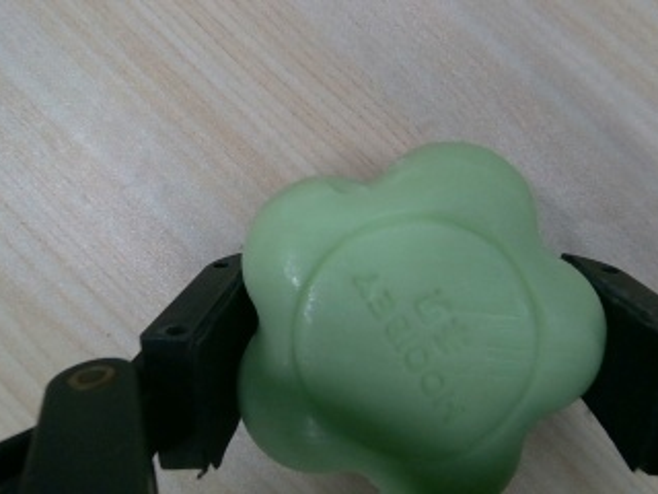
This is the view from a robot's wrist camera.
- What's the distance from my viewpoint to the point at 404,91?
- 103mm
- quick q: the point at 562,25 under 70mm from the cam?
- No
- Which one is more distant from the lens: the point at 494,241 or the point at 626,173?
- The point at 626,173
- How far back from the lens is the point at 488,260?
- 60mm
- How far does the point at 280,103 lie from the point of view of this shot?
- 106mm
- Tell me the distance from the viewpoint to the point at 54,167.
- 111mm
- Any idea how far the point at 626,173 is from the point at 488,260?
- 66mm
